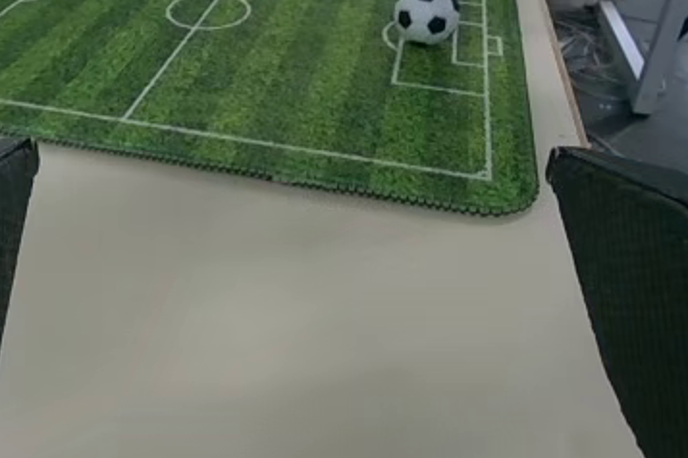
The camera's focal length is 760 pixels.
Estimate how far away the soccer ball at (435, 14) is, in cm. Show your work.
True size ~ 2.3 cm
Edges: (394, 14), (459, 14)
Size in the image = 459 - 394 = 65 px
Distance from the camera = focal length * true size / size in the image = 760 * 2.3 / 65 = 26.9 cm
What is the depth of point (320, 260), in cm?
18.0
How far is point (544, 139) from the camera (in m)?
0.22
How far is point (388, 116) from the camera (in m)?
0.23
